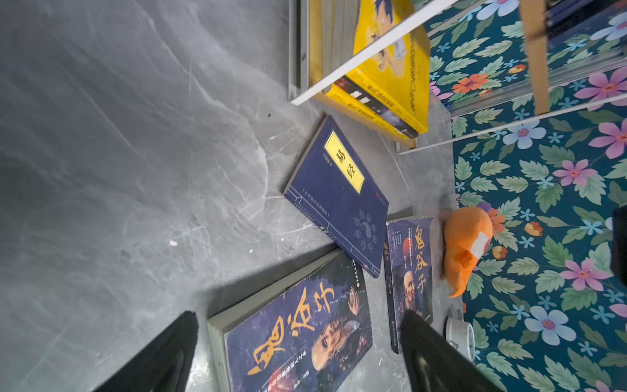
Q: Calling sorted(objects, key=lambda o: o.y) on pixel coordinates with y pointing down, which is first, the dark paperback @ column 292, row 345 or the navy book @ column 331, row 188?
A: the navy book
Q: If the navy book is the target, is a rightward correction in the camera view the wrong move?
A: no
